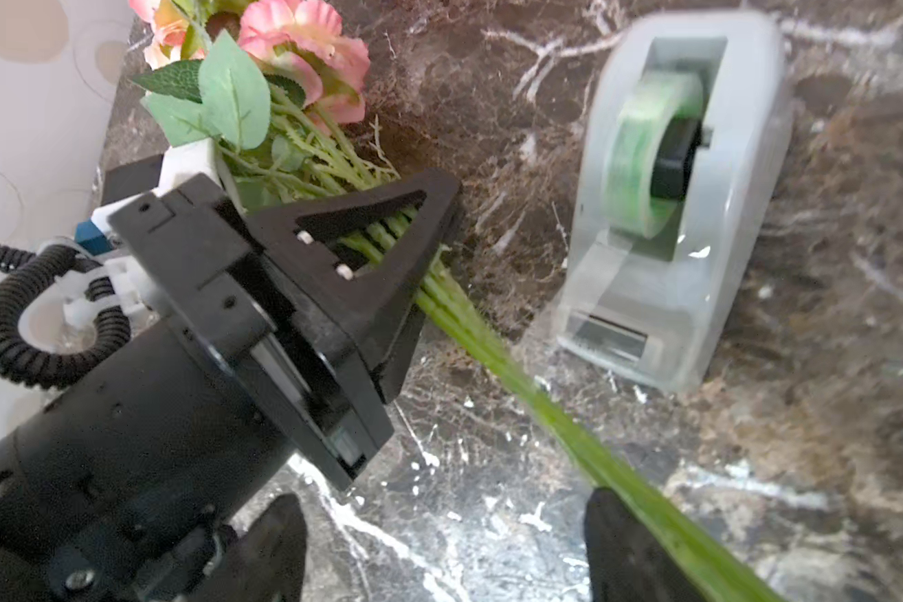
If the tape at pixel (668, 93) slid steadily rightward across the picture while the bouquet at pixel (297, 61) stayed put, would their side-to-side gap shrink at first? No.
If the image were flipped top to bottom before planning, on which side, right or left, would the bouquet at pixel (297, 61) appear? Left.
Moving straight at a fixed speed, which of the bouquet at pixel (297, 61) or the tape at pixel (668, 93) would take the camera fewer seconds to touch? The tape.
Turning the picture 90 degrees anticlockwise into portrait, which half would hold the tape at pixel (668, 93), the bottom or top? Top.
